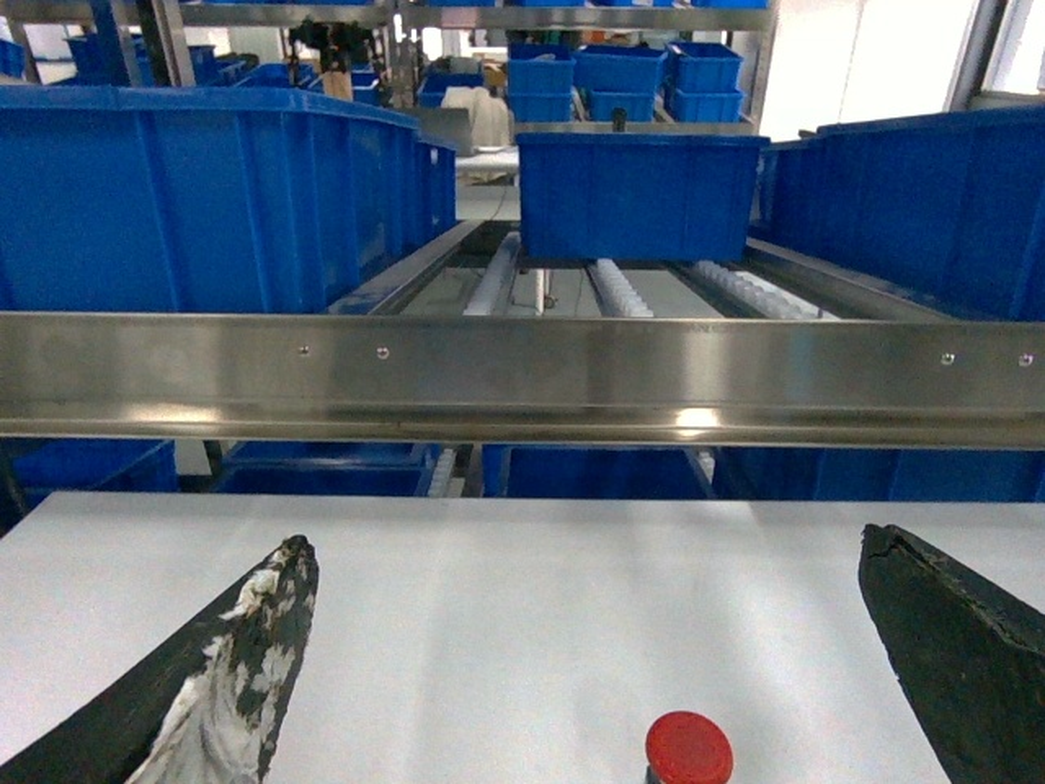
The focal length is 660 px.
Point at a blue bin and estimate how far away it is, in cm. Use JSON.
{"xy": [201, 200], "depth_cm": 43.9}
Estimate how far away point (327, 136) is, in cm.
49.7
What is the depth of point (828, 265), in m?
0.769
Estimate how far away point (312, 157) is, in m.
0.459
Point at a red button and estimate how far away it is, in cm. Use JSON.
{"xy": [688, 747], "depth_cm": 29.1}
